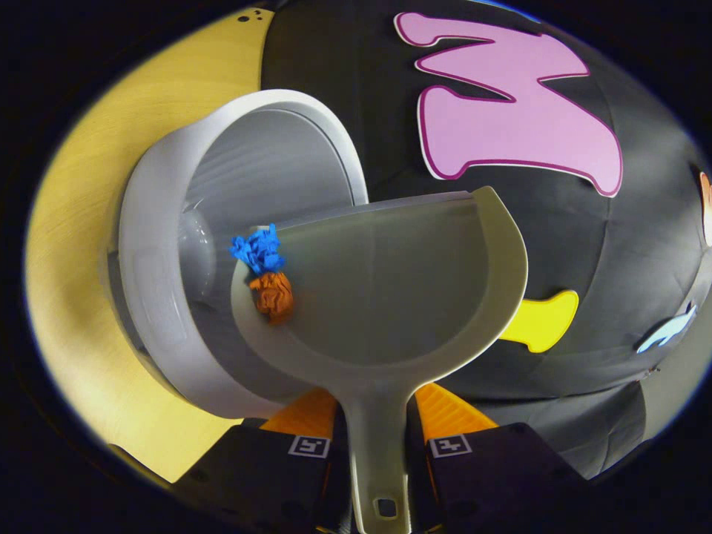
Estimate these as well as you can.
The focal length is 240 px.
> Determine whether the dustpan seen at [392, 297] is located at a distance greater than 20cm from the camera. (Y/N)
N.
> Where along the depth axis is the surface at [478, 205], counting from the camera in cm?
15.4cm.
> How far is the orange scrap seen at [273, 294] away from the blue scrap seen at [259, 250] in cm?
4.1cm.
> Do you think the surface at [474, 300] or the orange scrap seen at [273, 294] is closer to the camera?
The surface at [474, 300].
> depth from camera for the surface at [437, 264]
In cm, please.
15.2cm.
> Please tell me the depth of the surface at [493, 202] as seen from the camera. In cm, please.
14.3cm.
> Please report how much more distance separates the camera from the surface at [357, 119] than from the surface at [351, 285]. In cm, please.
23.1cm.
